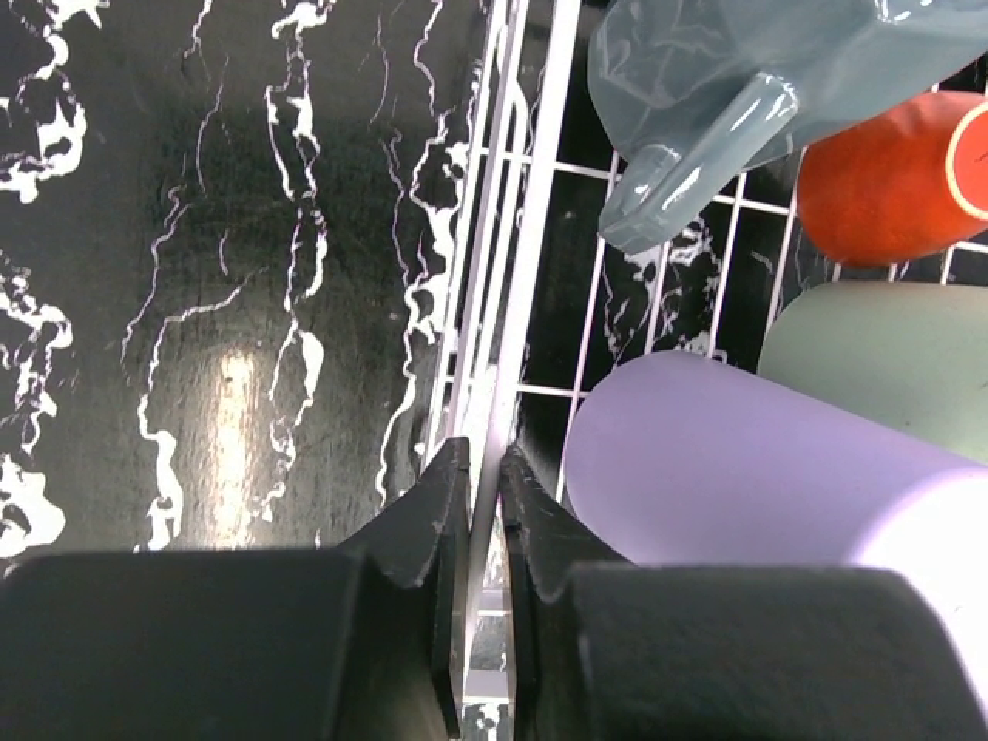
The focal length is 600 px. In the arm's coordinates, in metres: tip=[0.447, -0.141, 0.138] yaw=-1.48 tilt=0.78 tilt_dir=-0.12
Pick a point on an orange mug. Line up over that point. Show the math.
Orange mug: pixel (893, 189)
Going straight down, the gripper lands at: (488, 454)
Gap right in the image: about 0.146 m
Gap up in the image: about 0.079 m
Image right, in the arm's axes = (cos(yaw), sin(yaw)) = (cos(-1.48), sin(-1.48)) = (0.091, -0.996)
Image up, in the arm's axes = (-sin(yaw), cos(yaw)) = (0.996, 0.091)
Move = gap right * image right + gap up * image up = 0.146 * (0.091, -0.996) + 0.079 * (0.996, 0.091) = (0.092, -0.138) m
Goal = tip + move = (0.447, -0.141) + (0.092, -0.138) = (0.539, -0.279) m
Length of the move = sqrt(0.092^2 + (-0.138)^2) = 0.166 m
Lined up before the move (within 0.02 m)? 0.166 >= 0.02, so no
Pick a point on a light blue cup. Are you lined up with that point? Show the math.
Light blue cup: pixel (712, 88)
Going straight down, the gripper lands at: (488, 454)
Gap right in the image: about 0.065 m
Gap up in the image: about 0.097 m
Image right, in the arm's axes = (cos(yaw), sin(yaw)) = (cos(-1.48), sin(-1.48)) = (0.091, -0.996)
Image up, in the arm's axes = (-sin(yaw), cos(yaw)) = (0.996, 0.091)
Move = gap right * image right + gap up * image up = 0.065 * (0.091, -0.996) + 0.097 * (0.996, 0.091) = (0.103, -0.056) m
Goal = tip + move = (0.447, -0.141) + (0.103, -0.056) = (0.550, -0.197) m
Length of the move = sqrt(0.103^2 + (-0.056)^2) = 0.117 m
Lined up (within 0.02 m)? 0.117 >= 0.02, so no
